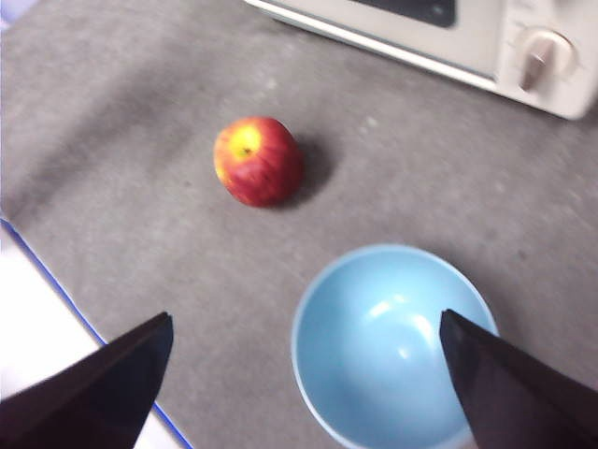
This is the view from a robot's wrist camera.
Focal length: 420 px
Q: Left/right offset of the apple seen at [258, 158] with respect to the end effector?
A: left 1.5 inches
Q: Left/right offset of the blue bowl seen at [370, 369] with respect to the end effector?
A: right 1.7 inches
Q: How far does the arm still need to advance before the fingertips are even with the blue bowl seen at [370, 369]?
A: 5.2 inches
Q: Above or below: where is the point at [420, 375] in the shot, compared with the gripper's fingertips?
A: below
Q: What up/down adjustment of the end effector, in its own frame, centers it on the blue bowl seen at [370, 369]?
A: down 5.1 inches
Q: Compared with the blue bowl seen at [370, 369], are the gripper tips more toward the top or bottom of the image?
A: top
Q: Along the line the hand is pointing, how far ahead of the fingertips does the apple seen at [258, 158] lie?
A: 8.8 inches
